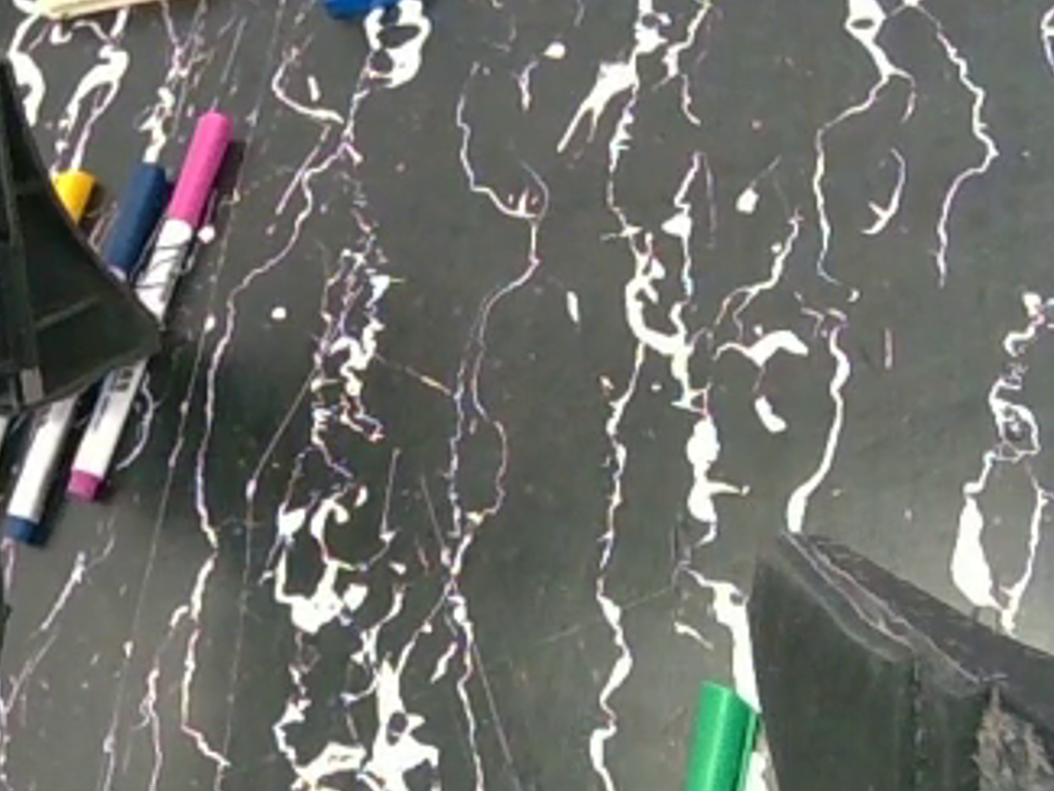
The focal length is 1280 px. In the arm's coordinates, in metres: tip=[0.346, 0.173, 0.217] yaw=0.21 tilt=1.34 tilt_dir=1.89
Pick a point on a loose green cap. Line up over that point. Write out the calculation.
Loose green cap: pixel (711, 773)
Spot straight below the gripper: (720, 785)
Error right in the image ≈ -0.002 m
Error up in the image ≈ 0.002 m
Image right, in the arm's axes = (cos(yaw), sin(yaw)) = (cos(0.21), sin(0.21)) = (0.978, 0.208)
Image up, in the arm's axes = (-sin(yaw), cos(yaw)) = (-0.208, 0.978)
Move = error right * image right + error up * image up = -0.002 * (0.978, 0.208) + 0.002 * (-0.208, 0.978) = (-0.002, 0.002) m
Target = tip + move = (0.346, 0.173) + (-0.002, 0.002) = (0.344, 0.175) m
Length of the move = sqrt((-0.002)^2 + 0.002^2) = 0.003 m
Lined up before the move (within 0.02 m)? 0.003 < 0.02, so yes
